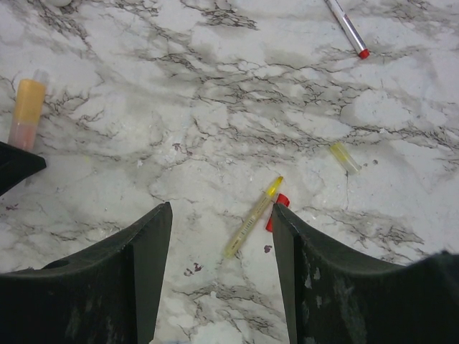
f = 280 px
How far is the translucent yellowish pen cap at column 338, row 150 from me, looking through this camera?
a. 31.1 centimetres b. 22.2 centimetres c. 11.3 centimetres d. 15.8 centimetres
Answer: a
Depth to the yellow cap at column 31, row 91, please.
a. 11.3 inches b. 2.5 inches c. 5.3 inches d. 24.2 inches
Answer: a
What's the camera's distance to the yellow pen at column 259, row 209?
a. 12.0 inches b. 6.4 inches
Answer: a
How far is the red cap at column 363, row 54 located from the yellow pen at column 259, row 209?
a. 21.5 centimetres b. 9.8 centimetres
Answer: a
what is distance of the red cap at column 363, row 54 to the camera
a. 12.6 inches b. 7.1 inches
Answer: a
